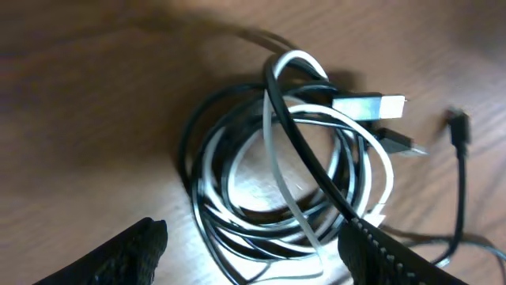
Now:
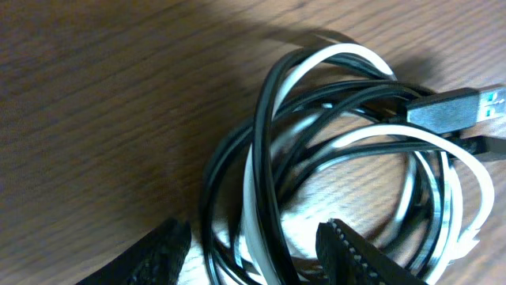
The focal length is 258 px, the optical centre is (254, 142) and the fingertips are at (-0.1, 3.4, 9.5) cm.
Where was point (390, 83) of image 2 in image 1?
[324, 83]
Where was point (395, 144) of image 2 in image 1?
[326, 121]
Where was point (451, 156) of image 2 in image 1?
[366, 140]
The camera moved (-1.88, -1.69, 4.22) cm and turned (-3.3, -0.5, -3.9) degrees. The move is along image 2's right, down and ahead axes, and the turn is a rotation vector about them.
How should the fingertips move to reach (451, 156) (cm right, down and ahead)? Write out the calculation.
Same point in image 1: (366, 140)
Lens distortion: small
Without the rotation = (366, 140) rotated by (3.3, 0.5, 3.9) degrees = (369, 133)
Shift in x = 369 − 451 = -82 px
Pixels from centre = 369 − 254 = 115 px
Depth = (focal length × move right − pixels from centre × move ahead) / shift = (258 × (-1.88) − 115 × 4.22) / (-82) = (-485.04 − 485.3) / (-82) = -970.34 / (-82) = 11.8 cm
Right of the camera = (x − centre x) × depth / focal length = (451 − 254) × 11.8 / 258 = 9.0 cm
Down from the camera = (y − centre y) × depth / focal length = (156 − 142) × 11.8 / 258 = 0.6 cm
From the fingertips = (right, down, depth) − fingertips = (9.0, 0.6, 11.8) − (-0.1, 3.4, 9.5) = (9.1, -2.8, 2.3) cm
Is that point where the fingertips would close? no
